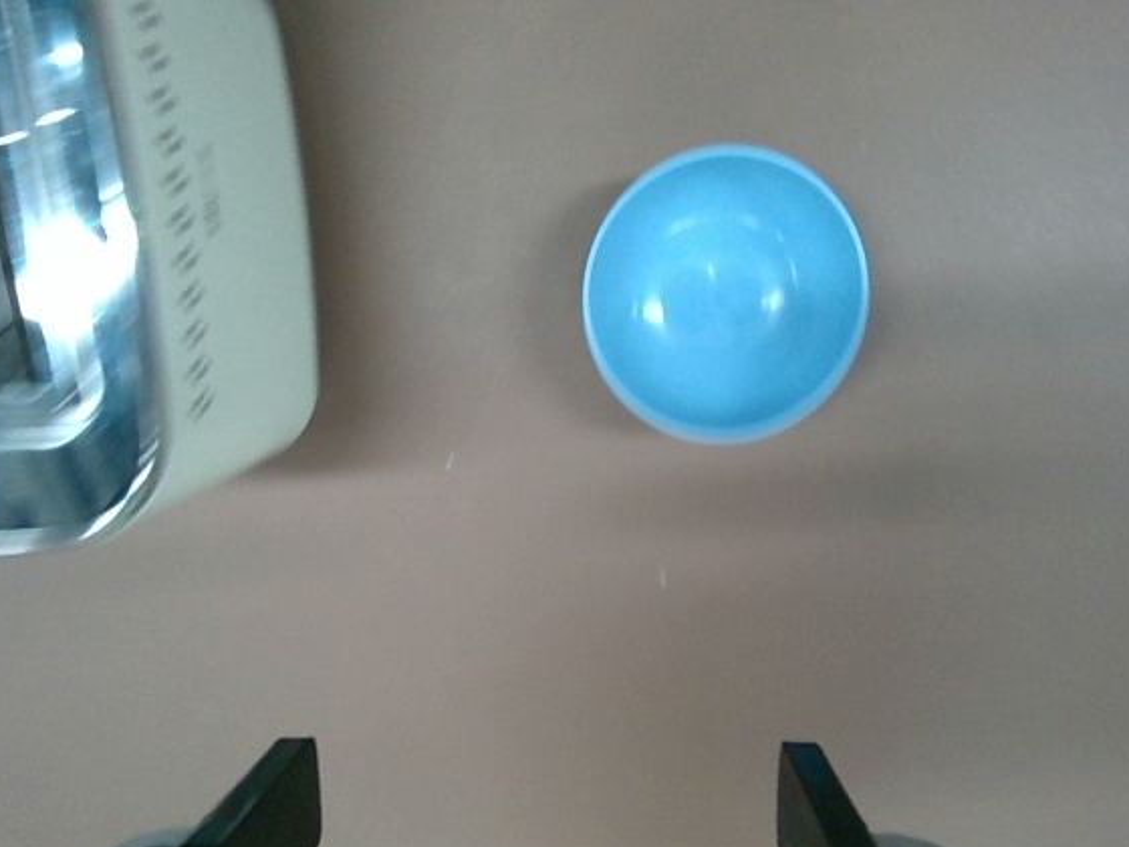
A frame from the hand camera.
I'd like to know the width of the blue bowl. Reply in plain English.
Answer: The real-world width of the blue bowl is close to 13.9 cm.
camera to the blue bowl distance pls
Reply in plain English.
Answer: As far as I can tell, the blue bowl is 40.5 cm from the camera.
